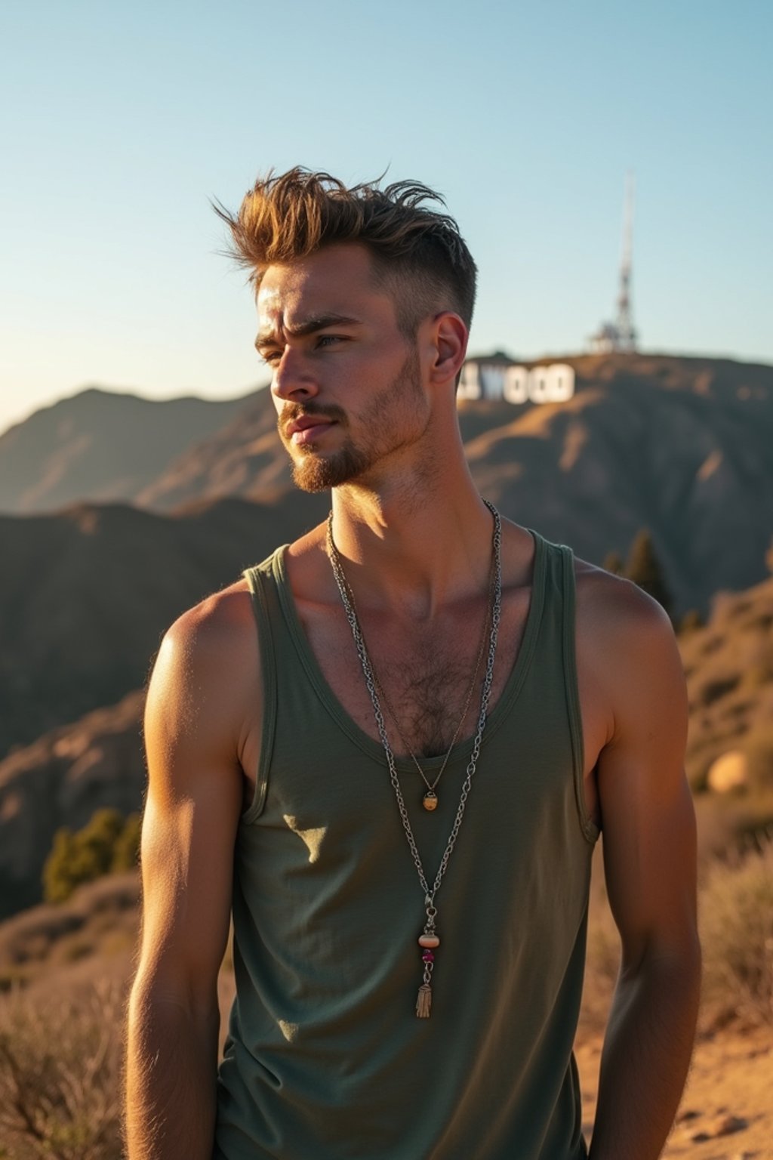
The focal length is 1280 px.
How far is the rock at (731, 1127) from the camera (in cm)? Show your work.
Edges: (710, 1125), (748, 1125)
Physical span ≈ 14.4 cm
Span in pixels = 748 - 710 = 38 px
Depth = focal length · physical span / span in pixels = 1280 · 14.4 / 38 = 485.1 cm
